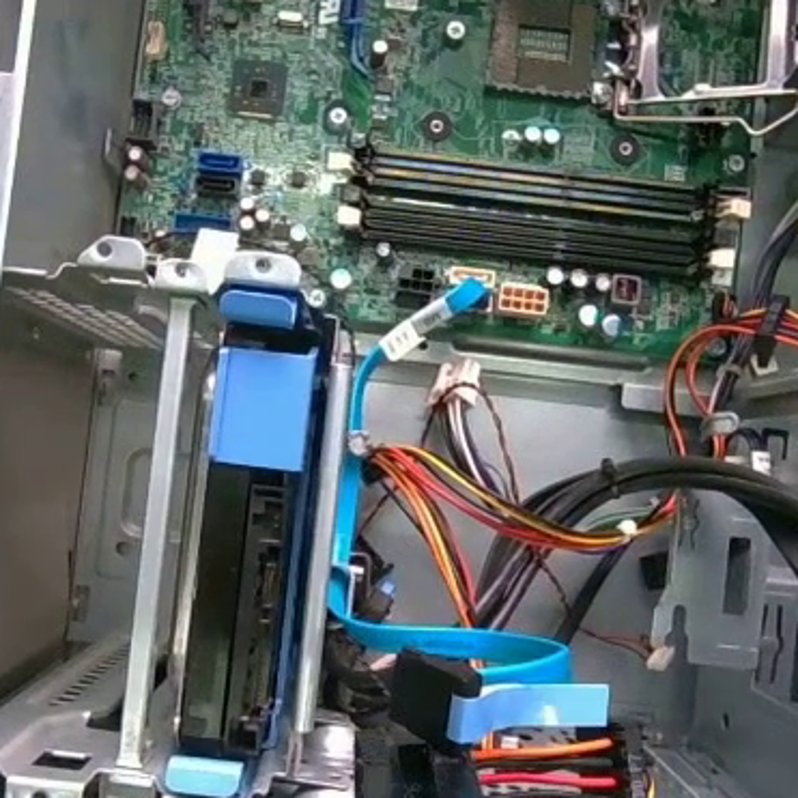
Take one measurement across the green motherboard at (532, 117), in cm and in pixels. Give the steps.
True size: about 24.4 cm
Edges: (138, 81), (747, 138)
Apparent size = sqrt((747 - 138)^2 + (138 - 81)^2) = 612 px
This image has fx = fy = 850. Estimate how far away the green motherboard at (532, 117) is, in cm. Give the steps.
Distance = focal length * true size / apparent size = 850 * 24.4 / 612 = 33.9 cm
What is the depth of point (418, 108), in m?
0.338
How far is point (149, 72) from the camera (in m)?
0.337
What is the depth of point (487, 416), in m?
0.345
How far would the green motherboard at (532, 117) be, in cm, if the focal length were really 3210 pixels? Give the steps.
Distance = focal length * true size / apparent size = 3210 * 24.4 / 612 = 128.0 cm
